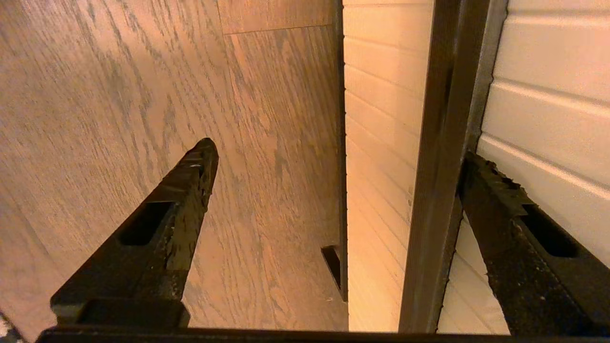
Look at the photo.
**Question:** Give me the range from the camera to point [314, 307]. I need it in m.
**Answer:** approximately 0.582 m

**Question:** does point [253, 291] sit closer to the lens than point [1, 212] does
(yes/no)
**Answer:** no

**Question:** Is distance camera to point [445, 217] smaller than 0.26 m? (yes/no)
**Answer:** yes

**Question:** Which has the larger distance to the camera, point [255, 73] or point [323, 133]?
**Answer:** point [323, 133]

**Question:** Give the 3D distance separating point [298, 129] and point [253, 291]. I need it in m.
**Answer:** approximately 0.292 m

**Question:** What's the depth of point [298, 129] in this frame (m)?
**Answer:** approximately 0.411 m

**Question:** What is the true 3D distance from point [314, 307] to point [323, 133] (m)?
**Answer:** approximately 0.347 m

